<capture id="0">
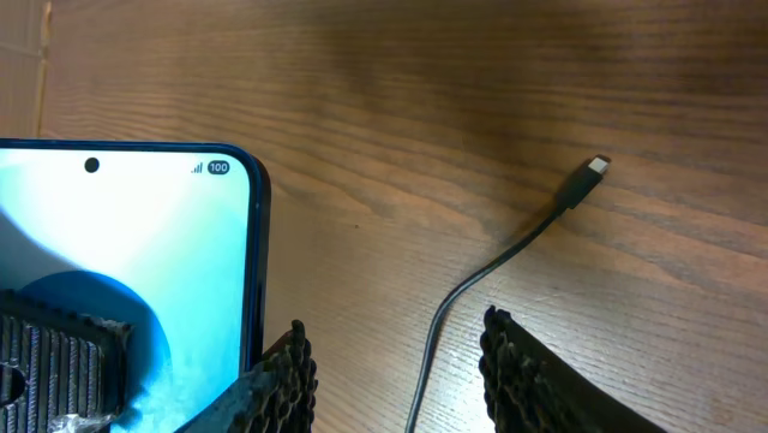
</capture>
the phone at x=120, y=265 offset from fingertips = 6 cm to the left / 3 cm up / 0 cm back
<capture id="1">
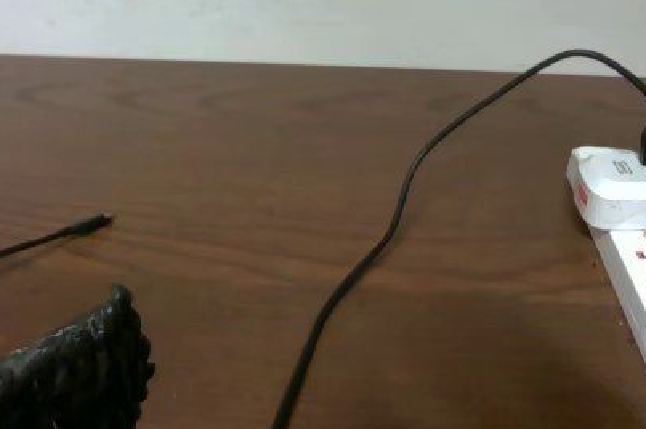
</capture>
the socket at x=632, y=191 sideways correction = 15 cm to the right
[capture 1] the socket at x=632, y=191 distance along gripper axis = 21 cm
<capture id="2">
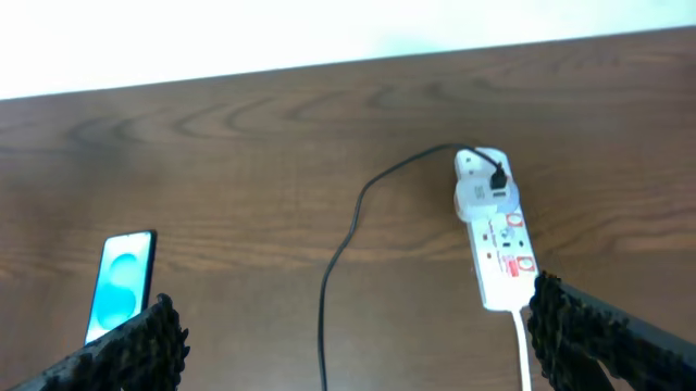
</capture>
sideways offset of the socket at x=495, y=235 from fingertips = 18 cm to the right
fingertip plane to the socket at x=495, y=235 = 29 cm
